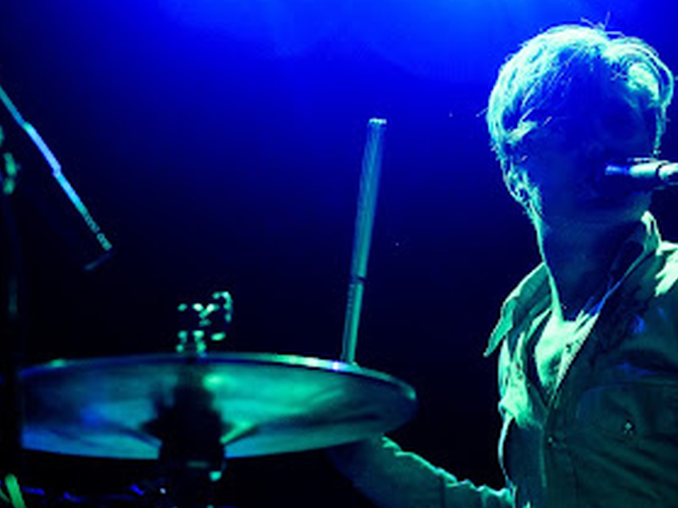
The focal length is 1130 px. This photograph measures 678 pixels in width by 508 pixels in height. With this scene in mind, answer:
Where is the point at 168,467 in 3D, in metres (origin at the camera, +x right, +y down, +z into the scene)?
(-0.28, 0.35, 1.89)

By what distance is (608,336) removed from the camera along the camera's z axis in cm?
241

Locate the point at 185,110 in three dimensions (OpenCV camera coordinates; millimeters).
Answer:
(-725, -681, 5419)

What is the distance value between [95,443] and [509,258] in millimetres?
3456

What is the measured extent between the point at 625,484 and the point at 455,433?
2.89 metres

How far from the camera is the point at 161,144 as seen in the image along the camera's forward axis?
5.41 meters

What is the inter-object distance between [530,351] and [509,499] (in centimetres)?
39

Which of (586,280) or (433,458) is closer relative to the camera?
(586,280)

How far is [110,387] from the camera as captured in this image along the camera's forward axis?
1.75 m

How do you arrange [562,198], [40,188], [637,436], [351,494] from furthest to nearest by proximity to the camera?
[351,494] > [562,198] > [637,436] > [40,188]

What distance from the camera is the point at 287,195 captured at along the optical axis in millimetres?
5536

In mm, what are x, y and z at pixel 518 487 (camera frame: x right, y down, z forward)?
(427, 554, 2675)

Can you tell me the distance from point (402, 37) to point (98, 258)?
377 centimetres

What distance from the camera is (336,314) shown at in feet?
17.9

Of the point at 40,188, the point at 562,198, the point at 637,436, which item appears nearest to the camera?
the point at 40,188

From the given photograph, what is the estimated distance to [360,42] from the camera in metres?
5.40

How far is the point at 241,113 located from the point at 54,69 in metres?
0.88

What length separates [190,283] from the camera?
17.3 ft

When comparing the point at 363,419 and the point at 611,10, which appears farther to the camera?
the point at 611,10

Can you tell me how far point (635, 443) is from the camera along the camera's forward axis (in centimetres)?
227

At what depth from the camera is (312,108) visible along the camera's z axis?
5497mm

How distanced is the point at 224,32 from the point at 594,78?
296 cm
